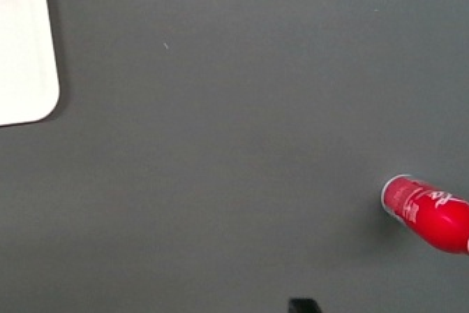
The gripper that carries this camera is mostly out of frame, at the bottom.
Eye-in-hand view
* **the bottle at column 447, row 227 lateral displacement from the fingertips:** right 26 cm
